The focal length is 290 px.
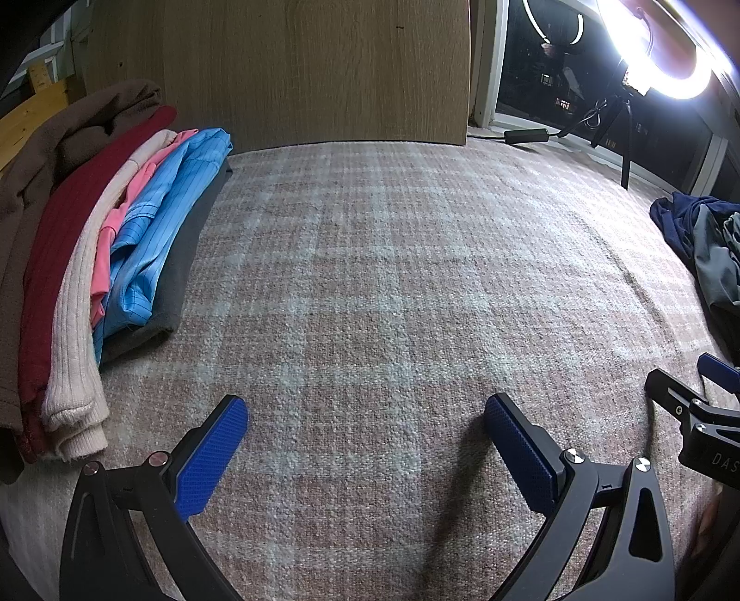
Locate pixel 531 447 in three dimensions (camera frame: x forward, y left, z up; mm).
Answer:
(67, -49, -40)

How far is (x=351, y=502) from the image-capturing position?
0.087 m

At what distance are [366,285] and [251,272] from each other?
0.227ft

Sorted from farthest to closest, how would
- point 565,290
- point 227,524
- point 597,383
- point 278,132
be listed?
point 278,132, point 565,290, point 597,383, point 227,524

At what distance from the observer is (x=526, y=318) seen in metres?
0.137

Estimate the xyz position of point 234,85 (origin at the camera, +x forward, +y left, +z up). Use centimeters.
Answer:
(22.8, 15.6, 26.7)

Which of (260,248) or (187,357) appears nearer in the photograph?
(187,357)

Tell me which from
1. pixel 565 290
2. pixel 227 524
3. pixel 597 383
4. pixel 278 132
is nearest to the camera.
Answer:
pixel 227 524

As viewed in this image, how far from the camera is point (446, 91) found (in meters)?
0.247

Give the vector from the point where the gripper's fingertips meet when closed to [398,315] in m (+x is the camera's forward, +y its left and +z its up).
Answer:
(0.009, -0.016, 0.033)

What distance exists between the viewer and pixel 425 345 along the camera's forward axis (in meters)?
0.129

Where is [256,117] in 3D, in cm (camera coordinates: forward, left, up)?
(26.4, 13.2, 23.3)

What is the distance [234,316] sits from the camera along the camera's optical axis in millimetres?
139

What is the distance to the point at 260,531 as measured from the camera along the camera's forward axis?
0.077m

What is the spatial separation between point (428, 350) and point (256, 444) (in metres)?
0.086

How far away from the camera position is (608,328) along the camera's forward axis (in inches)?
5.19

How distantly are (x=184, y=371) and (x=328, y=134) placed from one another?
29.6 cm

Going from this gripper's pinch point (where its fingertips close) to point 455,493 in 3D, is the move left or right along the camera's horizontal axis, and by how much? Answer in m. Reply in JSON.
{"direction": "right", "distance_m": 0.034}

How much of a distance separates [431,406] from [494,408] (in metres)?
0.026

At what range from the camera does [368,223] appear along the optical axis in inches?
7.31

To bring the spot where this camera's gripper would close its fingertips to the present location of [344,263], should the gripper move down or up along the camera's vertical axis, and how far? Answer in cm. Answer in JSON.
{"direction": "up", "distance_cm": 6.2}

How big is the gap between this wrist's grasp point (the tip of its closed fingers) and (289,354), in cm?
3.8

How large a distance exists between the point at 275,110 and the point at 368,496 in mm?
366

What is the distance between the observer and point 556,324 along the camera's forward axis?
0.135 meters

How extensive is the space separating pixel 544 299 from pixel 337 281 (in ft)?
0.402

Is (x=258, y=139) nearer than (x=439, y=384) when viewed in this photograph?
No

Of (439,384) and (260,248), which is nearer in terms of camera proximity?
(439,384)
